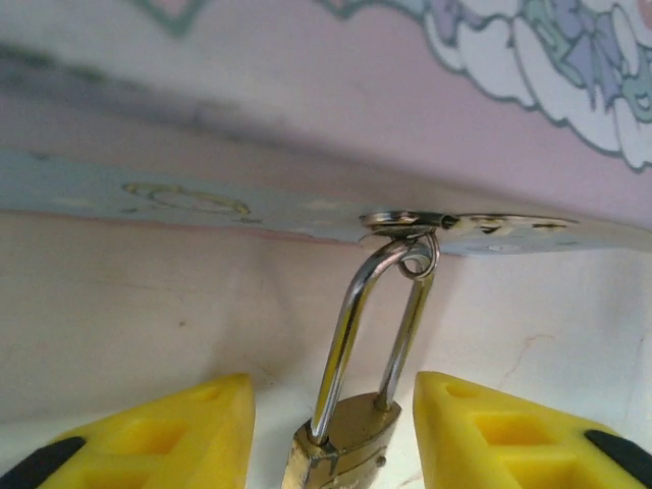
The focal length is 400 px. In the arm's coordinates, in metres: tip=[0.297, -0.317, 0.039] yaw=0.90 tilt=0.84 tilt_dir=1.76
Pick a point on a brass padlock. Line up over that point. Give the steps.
Brass padlock: at (345, 444)
Where the gripper would land: (294, 378)
Error right in the picture ≈ -0.001 m
Error up in the picture ≈ -0.010 m
Picture right, in the arm's axes = (cos(yaw), sin(yaw)) = (cos(0.90), sin(0.90)) = (0.622, 0.783)
Picture up, in the arm's axes = (-sin(yaw), cos(yaw)) = (-0.783, 0.622)
Move = error right · picture right + error up · picture up = -0.001 · (0.622, 0.783) + (-0.010) · (-0.783, 0.622) = (0.007, -0.007) m
Target = tip + move = (0.297, -0.317) + (0.007, -0.007) = (0.304, -0.324) m
Length of the move = √(0.007² + (-0.007)²) = 0.010 m
Already lined up (within 0.02 m)? 0.010 < 0.02, so yes
